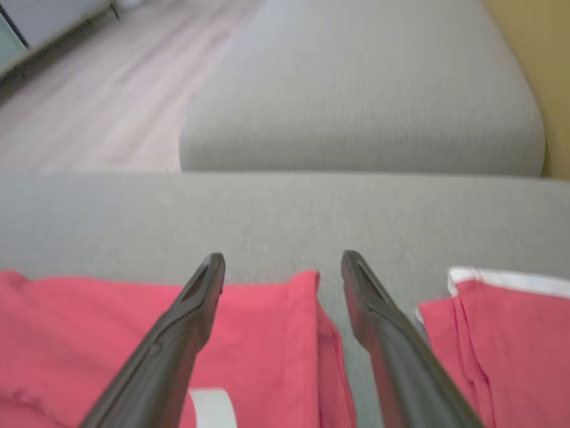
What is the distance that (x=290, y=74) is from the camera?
0.494 meters

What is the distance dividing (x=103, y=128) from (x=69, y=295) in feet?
4.272

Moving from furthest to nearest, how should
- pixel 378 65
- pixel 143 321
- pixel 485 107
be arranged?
pixel 378 65 > pixel 485 107 > pixel 143 321

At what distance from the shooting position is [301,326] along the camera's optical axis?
161 millimetres

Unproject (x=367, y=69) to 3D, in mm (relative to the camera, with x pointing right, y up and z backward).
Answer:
(126, 219, -464)

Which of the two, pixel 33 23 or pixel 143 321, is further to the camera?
pixel 33 23

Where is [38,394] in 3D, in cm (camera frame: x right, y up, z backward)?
(-16.1, -11.8, -17.3)

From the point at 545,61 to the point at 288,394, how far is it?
22.42 inches

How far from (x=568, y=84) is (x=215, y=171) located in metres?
0.498

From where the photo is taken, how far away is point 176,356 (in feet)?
0.219

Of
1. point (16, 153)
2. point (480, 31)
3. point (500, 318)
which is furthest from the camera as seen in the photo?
point (16, 153)

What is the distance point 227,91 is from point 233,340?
0.444 metres

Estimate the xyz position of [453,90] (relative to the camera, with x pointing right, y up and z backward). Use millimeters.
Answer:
(230, 167, -412)

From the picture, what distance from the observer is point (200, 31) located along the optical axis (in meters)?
1.885

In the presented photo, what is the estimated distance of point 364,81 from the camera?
44.7 centimetres

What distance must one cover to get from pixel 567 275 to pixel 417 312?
117 mm

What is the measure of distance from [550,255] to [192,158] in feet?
1.514

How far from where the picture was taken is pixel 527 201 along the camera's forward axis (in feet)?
0.876

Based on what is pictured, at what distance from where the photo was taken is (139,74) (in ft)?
5.264

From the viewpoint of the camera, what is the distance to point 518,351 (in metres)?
0.141

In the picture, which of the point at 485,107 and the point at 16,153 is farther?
the point at 16,153

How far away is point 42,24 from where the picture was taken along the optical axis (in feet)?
6.079

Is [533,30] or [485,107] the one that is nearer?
[485,107]
